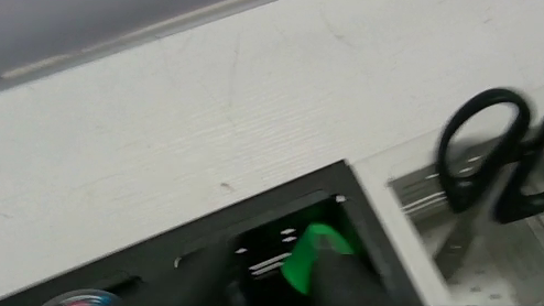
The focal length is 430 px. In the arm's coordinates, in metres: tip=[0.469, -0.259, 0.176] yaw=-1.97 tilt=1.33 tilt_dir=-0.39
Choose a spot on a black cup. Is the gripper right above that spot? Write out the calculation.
Black cup: at (275, 196)
Going straight down, the gripper lands at: (281, 290)
Error right in the image ≈ -0.002 m
Error up in the image ≈ 0.033 m
Image right, in the arm's axes = (cos(yaw), sin(yaw)) = (cos(-1.97), sin(-1.97)) = (-0.389, -0.921)
Image up, in the arm's axes = (-sin(yaw), cos(yaw)) = (0.921, -0.389)
Move = error right × image right + error up × image up = -0.002 × (-0.389, -0.921) + 0.033 × (0.921, -0.389) = (0.031, -0.011) m
New position = tip + move = (0.469, -0.259) + (0.031, -0.011) = (0.500, -0.270) m
Length of the move = √(0.031² + (-0.011)²) = 0.033 m
Lined up (within 0.02 m)? 0.033 ≥ 0.02, so no
